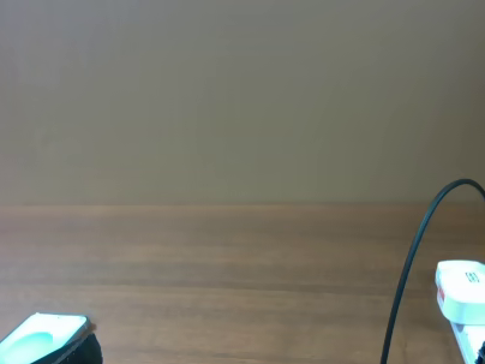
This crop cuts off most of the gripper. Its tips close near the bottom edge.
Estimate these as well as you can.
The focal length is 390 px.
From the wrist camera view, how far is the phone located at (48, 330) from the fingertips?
37.2 centimetres
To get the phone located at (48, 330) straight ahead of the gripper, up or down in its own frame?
down
